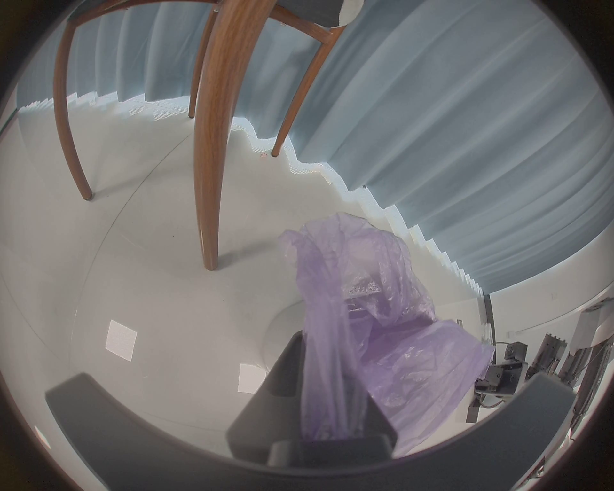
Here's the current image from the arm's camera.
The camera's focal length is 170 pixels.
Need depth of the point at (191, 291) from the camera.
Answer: Its depth is about 27.2 cm.
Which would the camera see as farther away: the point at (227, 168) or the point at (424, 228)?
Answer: The point at (424, 228), it's more distant.
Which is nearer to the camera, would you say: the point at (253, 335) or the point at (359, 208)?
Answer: The point at (253, 335) sits closer.
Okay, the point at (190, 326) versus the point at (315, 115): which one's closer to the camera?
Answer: That's the point at (190, 326).
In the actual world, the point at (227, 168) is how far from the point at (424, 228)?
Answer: That's roughly 95.5 cm.
